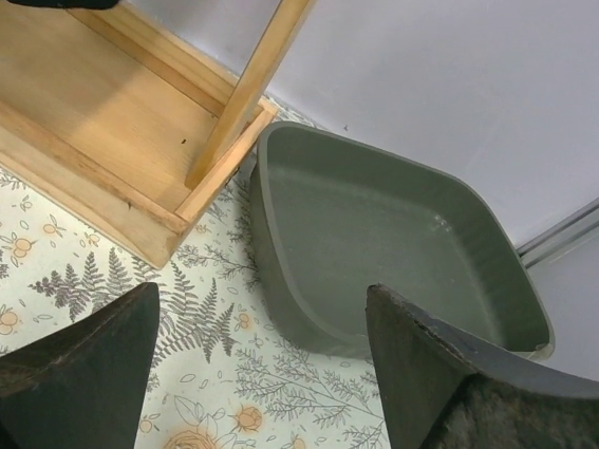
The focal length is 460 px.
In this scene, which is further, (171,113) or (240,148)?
(171,113)

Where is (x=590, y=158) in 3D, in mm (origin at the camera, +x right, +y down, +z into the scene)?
(398, -90, 662)

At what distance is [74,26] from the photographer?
0.49m

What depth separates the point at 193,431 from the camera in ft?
1.01

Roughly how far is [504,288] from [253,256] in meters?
0.33

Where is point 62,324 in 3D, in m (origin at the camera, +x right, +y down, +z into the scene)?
(-0.164, 0.070, 0.303)

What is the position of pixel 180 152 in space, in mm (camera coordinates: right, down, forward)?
(-122, -73, 459)

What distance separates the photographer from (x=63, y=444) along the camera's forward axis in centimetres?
7.6

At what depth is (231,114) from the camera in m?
0.37

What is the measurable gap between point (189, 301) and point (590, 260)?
1.926 ft

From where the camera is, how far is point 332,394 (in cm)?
39.0

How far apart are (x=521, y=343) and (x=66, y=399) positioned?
0.54 meters

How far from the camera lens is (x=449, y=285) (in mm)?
577

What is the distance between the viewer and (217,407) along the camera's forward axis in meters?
0.33

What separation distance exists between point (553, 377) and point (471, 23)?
0.58m

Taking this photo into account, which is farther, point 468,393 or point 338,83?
point 338,83

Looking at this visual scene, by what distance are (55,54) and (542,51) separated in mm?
556

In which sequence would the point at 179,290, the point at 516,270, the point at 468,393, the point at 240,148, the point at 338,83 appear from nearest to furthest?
1. the point at 468,393
2. the point at 179,290
3. the point at 240,148
4. the point at 516,270
5. the point at 338,83

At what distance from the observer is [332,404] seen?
0.38 meters

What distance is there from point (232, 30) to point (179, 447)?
511mm

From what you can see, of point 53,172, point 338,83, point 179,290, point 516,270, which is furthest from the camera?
point 338,83

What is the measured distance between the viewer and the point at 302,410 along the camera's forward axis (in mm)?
365

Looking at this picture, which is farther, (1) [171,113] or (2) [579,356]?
(2) [579,356]
